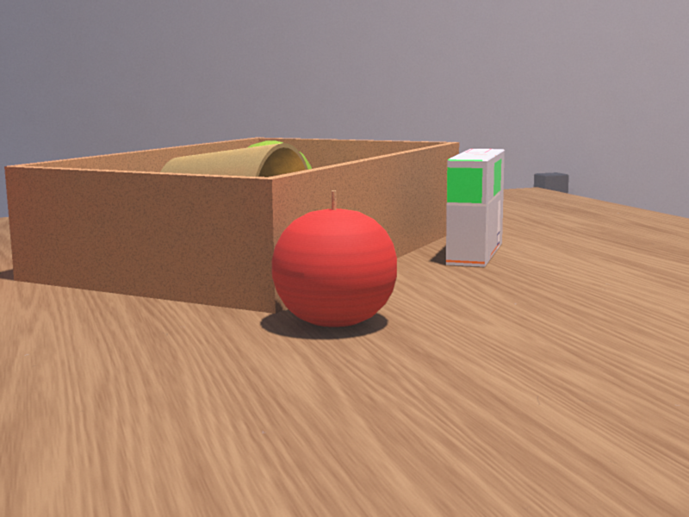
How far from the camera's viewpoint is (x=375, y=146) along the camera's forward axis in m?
0.767

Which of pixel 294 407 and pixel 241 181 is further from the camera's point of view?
pixel 241 181

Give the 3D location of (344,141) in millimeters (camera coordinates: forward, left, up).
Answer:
(780, 0, 103)

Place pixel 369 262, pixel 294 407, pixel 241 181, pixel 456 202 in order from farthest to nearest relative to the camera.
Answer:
pixel 456 202 → pixel 241 181 → pixel 369 262 → pixel 294 407

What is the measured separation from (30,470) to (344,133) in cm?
382.5

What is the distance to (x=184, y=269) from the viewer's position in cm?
51.5

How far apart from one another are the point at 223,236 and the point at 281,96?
3.803m

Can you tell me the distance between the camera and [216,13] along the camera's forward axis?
433.5 cm

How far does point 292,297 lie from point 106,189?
157 mm

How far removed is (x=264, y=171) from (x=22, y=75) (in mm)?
4966

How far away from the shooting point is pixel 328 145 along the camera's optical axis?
788 millimetres

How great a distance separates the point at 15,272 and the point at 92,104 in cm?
455.9

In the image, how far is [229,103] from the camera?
172.81 inches

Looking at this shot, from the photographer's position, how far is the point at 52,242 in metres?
0.558

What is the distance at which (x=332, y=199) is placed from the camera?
45.7cm

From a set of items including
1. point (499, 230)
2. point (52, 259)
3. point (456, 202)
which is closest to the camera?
point (52, 259)

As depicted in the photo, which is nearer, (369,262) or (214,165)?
(369,262)

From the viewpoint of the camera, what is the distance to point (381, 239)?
1.471ft

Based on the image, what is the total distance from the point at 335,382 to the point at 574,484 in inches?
4.97

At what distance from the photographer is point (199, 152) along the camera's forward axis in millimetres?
739

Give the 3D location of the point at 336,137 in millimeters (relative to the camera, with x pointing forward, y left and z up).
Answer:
(4093, 38, 560)

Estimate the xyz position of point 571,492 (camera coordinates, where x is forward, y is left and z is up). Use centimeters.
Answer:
(27.7, -7.1, -7.3)
